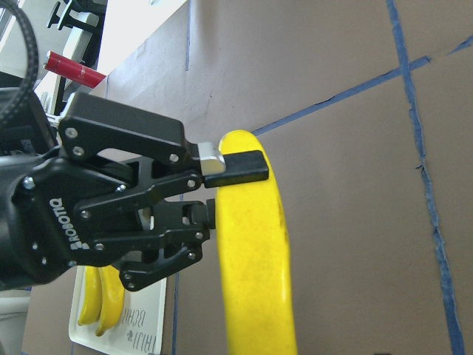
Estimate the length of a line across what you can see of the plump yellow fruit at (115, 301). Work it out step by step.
Actual size ≈ 3.8 cm
Edge pixels: (102, 300), (123, 302)
Size in pixels = √((123 - 102)² + (302 - 300)²) = 21 px
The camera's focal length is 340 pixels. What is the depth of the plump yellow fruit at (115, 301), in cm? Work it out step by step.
Depth = focal length × actual size / size in pixels = 340 × 3.8 / 21 = 61.5 cm
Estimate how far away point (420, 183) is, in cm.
32.9
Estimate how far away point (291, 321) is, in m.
0.199
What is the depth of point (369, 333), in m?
0.331
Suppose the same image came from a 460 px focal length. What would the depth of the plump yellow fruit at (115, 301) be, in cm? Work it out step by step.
Depth = focal length × actual size / size in pixels = 460 × 3.8 / 21 = 83.2 cm
